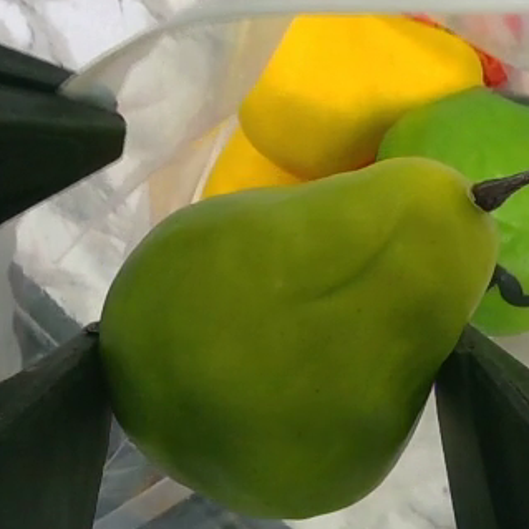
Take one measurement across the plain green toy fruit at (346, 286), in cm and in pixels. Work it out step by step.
Actual size ≈ 5.1 cm
Endpoints: (222, 196), (443, 357)
Size in the image = √((443 - 222)² + (357 - 196)²) = 273 px
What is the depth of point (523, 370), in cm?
10.8
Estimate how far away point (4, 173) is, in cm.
10.9
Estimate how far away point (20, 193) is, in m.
0.12
